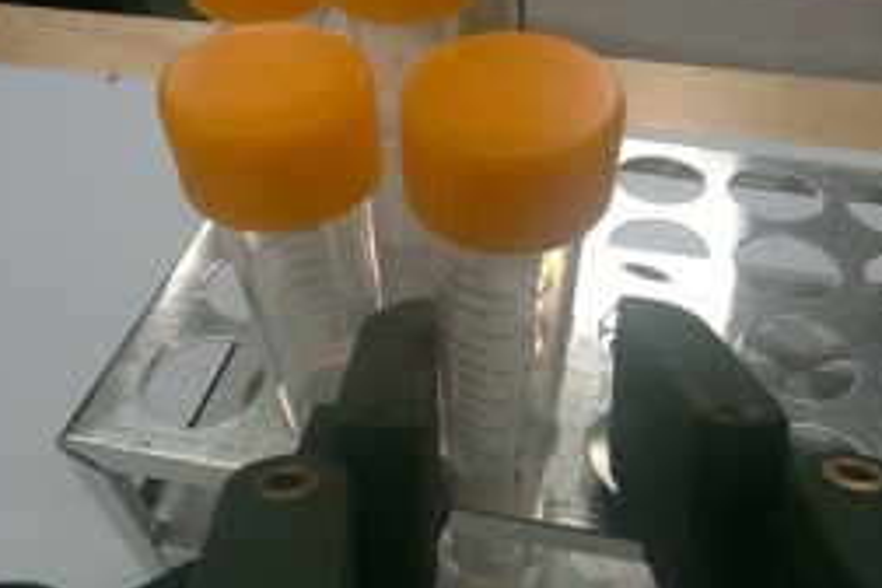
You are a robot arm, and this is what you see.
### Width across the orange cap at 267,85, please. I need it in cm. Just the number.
1.9

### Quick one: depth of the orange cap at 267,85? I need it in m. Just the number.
0.071

